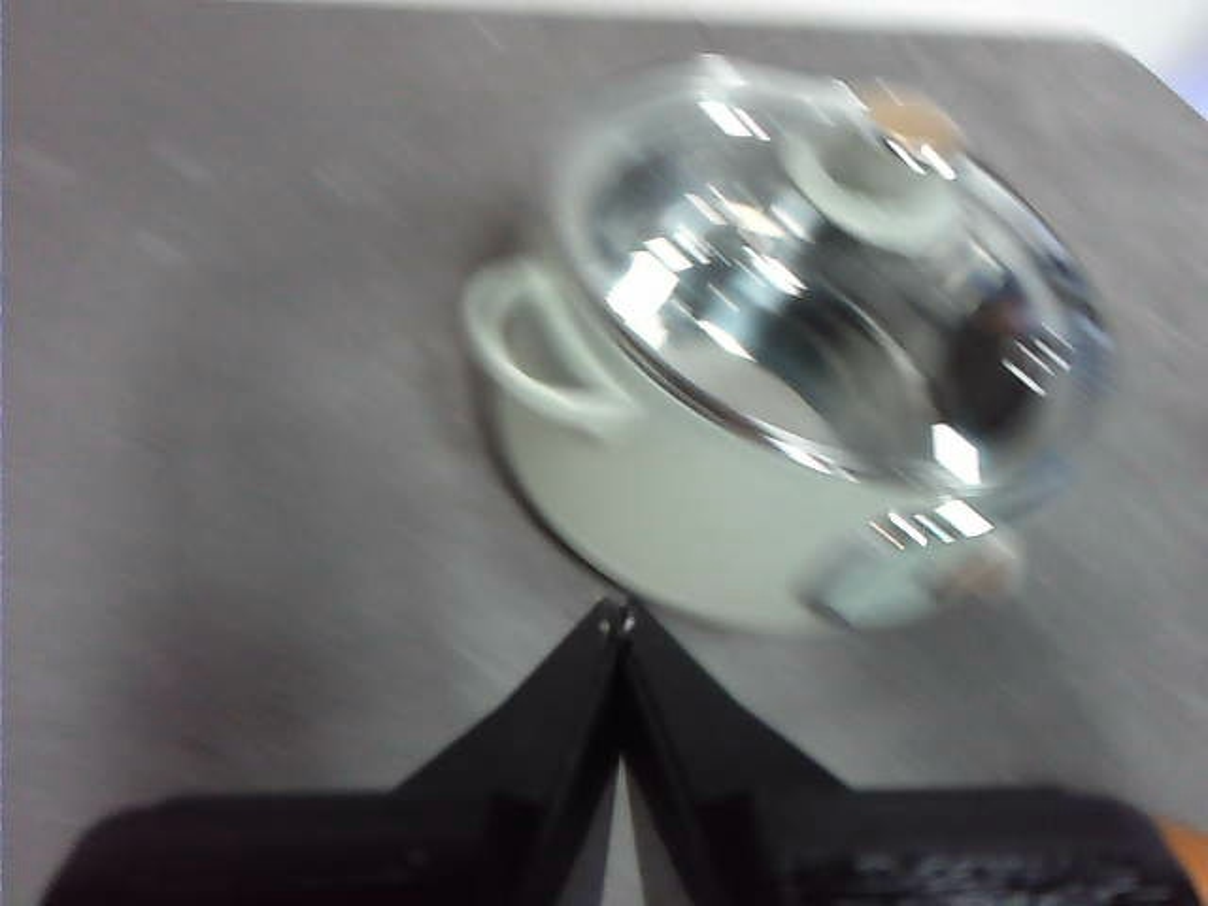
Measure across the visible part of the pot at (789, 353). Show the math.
Actual size ~ 21.3 cm
Edges: (627, 588), (960, 134)
Size in the image = sqrt((960 - 627)**2 + (588 - 134)**2) = 563 px
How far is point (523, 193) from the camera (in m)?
0.548
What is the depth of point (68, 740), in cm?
30.1
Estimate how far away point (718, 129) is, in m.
0.404
